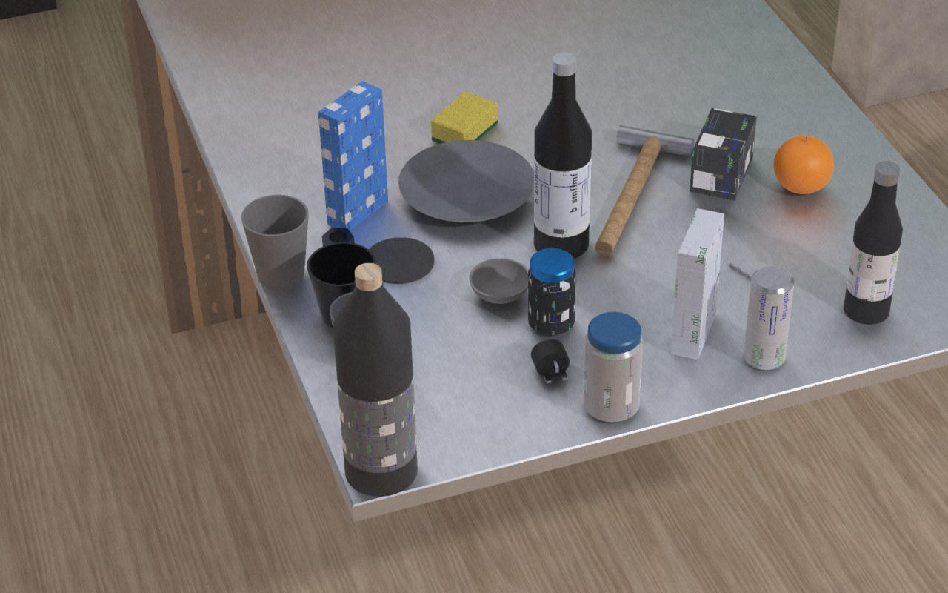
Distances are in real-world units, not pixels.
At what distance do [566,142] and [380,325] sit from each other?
1.600ft

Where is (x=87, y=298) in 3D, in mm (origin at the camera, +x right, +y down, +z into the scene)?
(-784, 4, 3963)

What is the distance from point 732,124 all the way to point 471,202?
1.272 feet

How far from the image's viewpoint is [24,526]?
348.4cm

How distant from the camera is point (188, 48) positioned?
10.110ft

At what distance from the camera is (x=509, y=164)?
2.809 m

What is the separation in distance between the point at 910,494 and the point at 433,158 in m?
1.220

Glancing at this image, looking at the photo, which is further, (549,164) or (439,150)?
(439,150)

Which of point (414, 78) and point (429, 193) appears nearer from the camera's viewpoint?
point (429, 193)

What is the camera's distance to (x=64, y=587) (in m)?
3.373

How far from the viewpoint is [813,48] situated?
181.88 inches

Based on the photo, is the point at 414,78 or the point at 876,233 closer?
the point at 876,233

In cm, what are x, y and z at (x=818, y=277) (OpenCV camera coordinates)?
(46.3, -2.5, 262.8)

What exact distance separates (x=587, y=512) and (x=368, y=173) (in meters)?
1.024

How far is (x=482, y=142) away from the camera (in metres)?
2.835

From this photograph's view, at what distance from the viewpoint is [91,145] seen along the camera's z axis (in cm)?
436.7

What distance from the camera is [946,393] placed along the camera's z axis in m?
3.708
